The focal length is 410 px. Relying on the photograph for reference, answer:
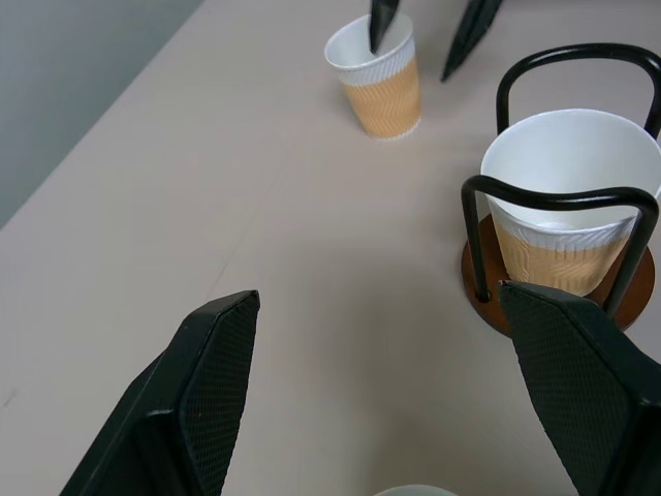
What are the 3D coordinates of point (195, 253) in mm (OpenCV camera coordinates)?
(-127, 4, 385)

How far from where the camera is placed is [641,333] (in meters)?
0.225

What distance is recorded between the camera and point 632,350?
0.216 feet

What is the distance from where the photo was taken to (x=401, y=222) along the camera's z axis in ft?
1.051

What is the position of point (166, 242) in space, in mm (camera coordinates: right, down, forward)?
(-165, -7, 409)

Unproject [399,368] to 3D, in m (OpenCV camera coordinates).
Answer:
(0.044, 0.076, 0.261)

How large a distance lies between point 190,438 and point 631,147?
0.221 m

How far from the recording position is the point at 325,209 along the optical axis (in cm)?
35.6

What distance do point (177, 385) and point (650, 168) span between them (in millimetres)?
212

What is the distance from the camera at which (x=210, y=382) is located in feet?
0.230

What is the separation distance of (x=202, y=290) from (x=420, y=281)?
189 mm

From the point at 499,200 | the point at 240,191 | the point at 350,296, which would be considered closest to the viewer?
the point at 499,200

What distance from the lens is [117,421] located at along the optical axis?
6.0 centimetres

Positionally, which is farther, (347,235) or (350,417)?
(347,235)

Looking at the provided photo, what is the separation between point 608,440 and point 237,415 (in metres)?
0.066

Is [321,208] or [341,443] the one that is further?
[321,208]

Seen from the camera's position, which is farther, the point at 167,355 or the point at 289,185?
the point at 289,185

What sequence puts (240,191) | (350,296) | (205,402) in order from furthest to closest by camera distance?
(240,191), (350,296), (205,402)

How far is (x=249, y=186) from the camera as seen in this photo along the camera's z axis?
1.340 feet

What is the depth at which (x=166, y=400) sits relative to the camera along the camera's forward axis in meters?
0.060

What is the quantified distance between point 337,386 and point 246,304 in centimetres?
19.1

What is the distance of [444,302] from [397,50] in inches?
7.50

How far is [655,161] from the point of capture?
178 mm
